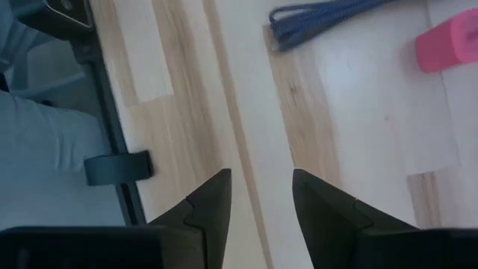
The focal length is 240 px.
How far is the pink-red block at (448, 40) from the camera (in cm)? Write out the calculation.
True size ≈ 3.0 cm
Edges: (444, 23), (455, 64)
Size in the image = sqrt((455 - 444)^2 + (64 - 23)^2) = 42 px
Distance = focal length * true size / size in the image = 240 * 3.0 / 42 = 17.1 cm
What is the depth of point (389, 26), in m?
0.197
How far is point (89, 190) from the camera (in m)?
0.241
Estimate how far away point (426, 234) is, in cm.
4.0
